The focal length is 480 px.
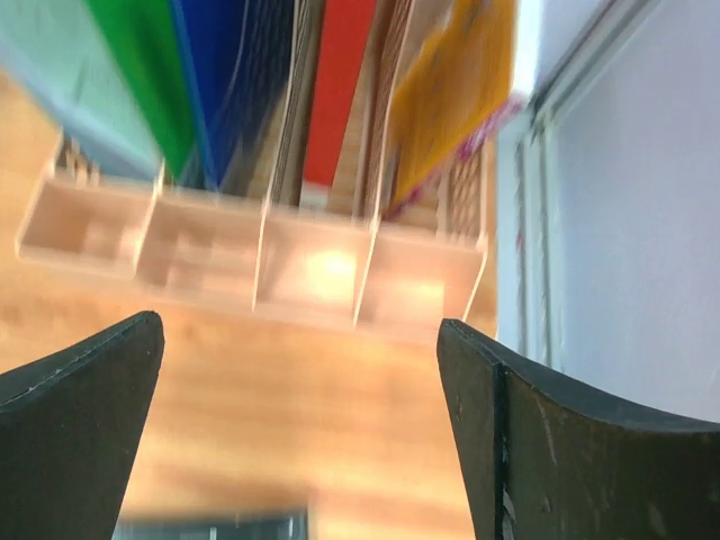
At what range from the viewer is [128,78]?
0.239 metres

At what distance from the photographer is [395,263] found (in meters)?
0.380

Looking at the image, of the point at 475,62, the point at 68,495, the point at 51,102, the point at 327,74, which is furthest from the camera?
the point at 475,62

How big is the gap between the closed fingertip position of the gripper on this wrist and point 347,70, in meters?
0.149

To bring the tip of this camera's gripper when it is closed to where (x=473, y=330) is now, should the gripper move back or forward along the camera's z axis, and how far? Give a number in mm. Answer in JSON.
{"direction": "back", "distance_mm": 20}

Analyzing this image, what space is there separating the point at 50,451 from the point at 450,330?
0.099 m

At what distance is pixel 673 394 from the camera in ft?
1.123

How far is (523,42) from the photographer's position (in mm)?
283

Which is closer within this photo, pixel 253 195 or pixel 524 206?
pixel 253 195

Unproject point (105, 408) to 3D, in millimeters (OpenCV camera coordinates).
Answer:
(-58, 32, 105)

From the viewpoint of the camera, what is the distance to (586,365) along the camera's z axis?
0.439 metres

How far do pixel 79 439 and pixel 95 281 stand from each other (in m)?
0.308

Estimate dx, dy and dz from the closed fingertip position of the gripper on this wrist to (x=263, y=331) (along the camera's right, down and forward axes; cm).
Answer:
(-6.2, 3.5, 25.4)

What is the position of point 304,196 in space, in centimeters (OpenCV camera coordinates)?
(-4.3, -5.6, 36.4)

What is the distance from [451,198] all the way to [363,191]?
8.1 centimetres

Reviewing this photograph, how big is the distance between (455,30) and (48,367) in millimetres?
365

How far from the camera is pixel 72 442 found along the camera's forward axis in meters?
0.091

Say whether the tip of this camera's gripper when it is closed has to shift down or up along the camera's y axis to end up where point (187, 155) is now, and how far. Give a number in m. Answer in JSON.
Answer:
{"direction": "up", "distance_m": 0.094}

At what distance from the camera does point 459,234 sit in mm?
412

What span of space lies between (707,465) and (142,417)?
4.85 inches

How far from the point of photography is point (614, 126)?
1.488 ft

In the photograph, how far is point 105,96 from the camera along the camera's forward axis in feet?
0.978

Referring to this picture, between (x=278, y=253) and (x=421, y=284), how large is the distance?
0.118 meters

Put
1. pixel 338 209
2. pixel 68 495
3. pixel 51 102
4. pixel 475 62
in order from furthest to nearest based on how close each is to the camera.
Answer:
pixel 338 209, pixel 475 62, pixel 51 102, pixel 68 495

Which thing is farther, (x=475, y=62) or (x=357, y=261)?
(x=357, y=261)

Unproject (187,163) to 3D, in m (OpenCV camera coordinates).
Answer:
(-0.118, -0.073, 0.320)

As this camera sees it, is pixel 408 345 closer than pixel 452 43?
No
